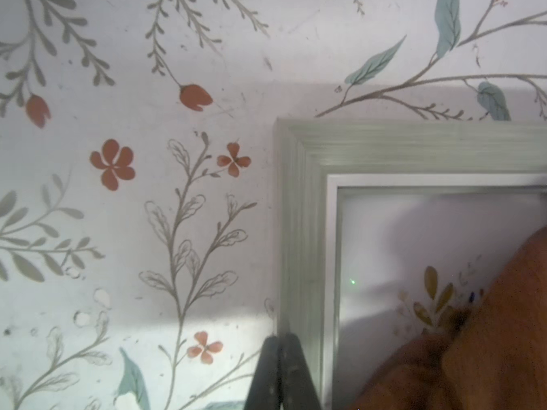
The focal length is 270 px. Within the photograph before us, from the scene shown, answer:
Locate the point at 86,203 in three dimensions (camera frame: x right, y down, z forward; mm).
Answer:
(-67, -1, 103)

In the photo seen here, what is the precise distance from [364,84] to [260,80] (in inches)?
1.53

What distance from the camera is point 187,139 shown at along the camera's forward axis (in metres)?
0.100

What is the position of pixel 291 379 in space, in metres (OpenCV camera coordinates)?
(0.005, 0.042, 0.072)

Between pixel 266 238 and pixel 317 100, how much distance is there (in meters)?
0.053

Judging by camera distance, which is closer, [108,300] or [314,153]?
[314,153]

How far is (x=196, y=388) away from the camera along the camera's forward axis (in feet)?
0.393

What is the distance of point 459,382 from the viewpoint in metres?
0.084

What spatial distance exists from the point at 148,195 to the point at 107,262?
0.029 m

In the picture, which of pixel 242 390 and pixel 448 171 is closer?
pixel 448 171

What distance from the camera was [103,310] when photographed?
0.366 feet

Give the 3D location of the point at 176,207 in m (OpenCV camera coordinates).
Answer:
(-0.036, 0.001, 0.105)

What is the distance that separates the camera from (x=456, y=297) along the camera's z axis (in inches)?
4.27

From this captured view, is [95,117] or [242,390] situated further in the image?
[242,390]

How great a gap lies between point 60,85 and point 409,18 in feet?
0.415

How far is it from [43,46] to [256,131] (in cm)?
7.5

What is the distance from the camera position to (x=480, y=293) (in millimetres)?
108

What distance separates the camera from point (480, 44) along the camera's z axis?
3.77 inches

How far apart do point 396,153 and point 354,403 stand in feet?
0.293

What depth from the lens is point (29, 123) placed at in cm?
9.8

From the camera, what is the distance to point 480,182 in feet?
0.311
